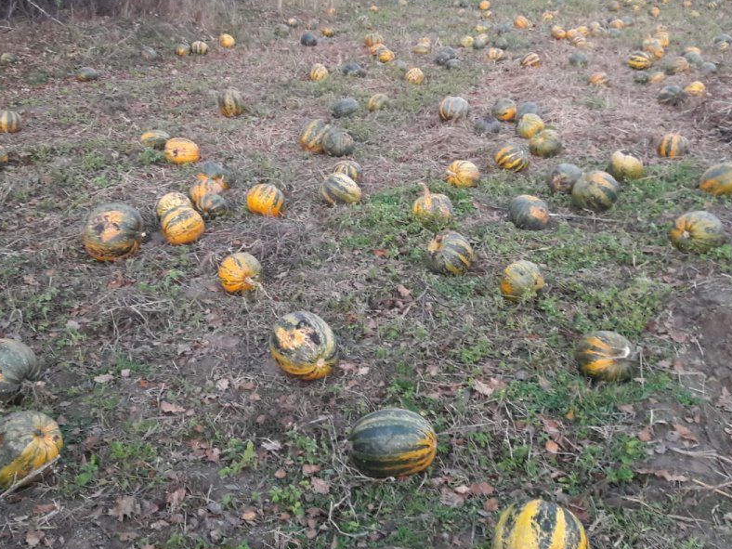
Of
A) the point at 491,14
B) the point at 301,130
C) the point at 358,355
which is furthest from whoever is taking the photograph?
the point at 491,14

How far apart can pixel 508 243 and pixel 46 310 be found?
139 inches

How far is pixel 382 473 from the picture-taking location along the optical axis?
3.43m

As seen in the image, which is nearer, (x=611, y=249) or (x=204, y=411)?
(x=204, y=411)

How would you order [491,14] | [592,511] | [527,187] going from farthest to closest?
[491,14], [527,187], [592,511]

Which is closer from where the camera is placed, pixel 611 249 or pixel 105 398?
pixel 105 398

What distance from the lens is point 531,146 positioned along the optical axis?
727cm

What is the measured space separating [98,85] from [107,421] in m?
7.72

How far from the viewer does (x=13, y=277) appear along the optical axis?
4814mm

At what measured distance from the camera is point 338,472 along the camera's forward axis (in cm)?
348

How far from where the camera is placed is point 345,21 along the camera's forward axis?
15382 millimetres

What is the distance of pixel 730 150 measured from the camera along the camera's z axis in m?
7.21

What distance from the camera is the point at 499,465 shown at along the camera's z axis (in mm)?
3528

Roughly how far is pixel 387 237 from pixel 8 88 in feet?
23.9

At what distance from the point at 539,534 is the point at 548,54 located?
10254 mm

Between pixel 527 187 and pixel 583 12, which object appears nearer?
pixel 527 187

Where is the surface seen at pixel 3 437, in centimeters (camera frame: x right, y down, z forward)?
(-179, 80, 323)

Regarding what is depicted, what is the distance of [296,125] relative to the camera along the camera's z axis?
8237 millimetres

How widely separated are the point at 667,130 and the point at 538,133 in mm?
1620

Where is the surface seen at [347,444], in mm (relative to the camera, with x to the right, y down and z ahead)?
(-101, 900, 3587)

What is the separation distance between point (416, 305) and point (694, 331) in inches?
72.0

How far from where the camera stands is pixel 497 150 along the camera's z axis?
7194 millimetres

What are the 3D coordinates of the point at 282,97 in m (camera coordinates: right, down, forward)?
(-1.22, -2.61, 9.37)
